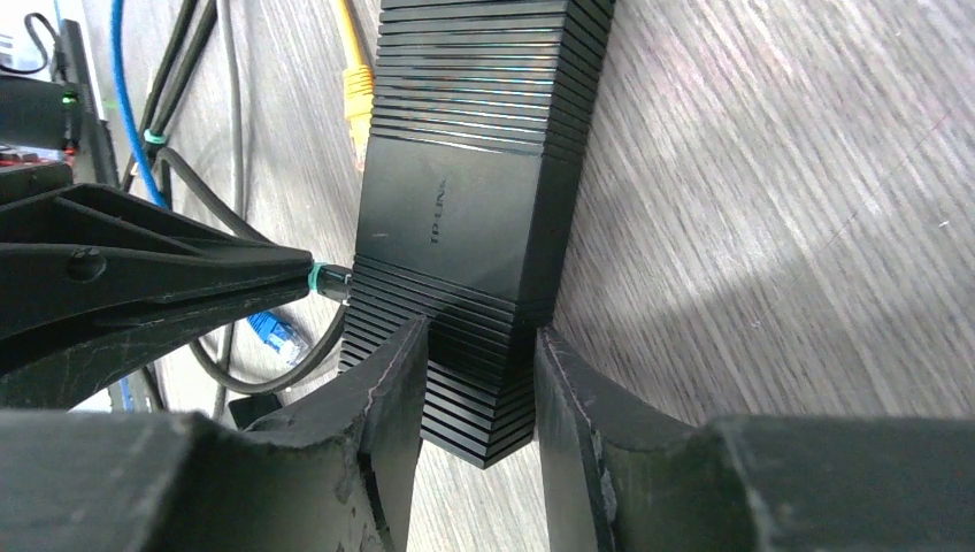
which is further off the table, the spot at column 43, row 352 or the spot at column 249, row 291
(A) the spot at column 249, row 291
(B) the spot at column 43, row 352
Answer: (B)
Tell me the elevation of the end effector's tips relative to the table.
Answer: 0.8 inches
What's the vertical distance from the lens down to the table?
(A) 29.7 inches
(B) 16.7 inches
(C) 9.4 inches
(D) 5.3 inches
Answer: (D)
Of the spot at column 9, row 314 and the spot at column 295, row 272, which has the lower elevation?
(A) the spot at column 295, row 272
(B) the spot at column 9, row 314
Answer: (A)
